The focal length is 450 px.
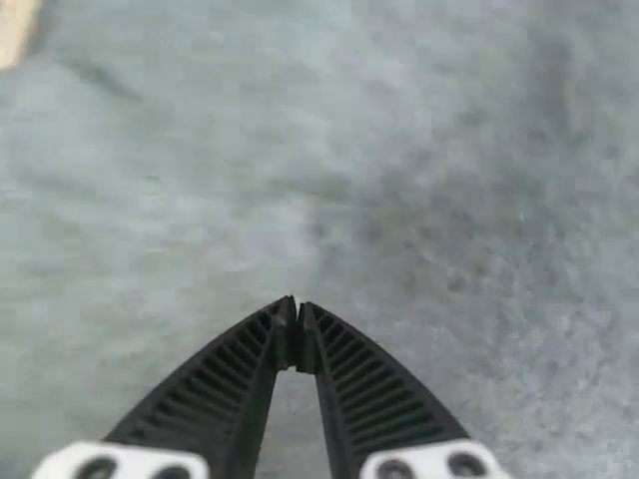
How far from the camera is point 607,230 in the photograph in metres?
0.167

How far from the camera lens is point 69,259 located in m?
0.153

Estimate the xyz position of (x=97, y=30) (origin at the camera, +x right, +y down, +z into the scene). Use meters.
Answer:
(-0.067, -0.063, 0.139)

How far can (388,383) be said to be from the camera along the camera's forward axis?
0.095 m

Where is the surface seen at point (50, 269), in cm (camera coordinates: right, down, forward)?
(-8.9, 1.2, 15.4)

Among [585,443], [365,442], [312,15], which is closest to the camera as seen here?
[365,442]

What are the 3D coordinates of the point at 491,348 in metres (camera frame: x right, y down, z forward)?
(0.067, 0.043, 0.171)

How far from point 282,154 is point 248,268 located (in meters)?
0.041

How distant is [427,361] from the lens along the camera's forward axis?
170mm

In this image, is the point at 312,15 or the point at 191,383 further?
the point at 312,15

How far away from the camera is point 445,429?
83 mm

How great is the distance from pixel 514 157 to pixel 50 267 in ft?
0.535

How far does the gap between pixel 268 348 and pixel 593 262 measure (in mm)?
131

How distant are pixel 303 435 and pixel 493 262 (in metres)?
0.096

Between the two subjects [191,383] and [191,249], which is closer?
[191,383]

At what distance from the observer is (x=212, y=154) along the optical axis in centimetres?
15.0

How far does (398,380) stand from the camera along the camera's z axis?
3.79 inches

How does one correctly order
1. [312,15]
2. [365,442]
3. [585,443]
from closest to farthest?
[365,442], [312,15], [585,443]

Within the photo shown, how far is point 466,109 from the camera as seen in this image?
154mm

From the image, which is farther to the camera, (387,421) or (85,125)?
(85,125)

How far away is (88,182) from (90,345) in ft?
0.189

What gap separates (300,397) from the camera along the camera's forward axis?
169 mm

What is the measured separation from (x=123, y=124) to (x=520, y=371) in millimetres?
168
